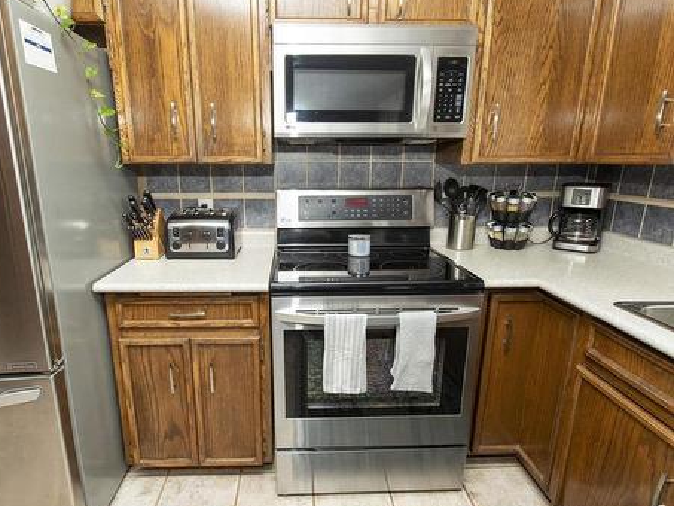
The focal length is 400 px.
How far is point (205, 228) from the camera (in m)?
1.763
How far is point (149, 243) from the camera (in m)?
1.785
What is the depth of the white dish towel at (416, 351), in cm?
143.8
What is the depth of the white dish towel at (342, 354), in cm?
142.6
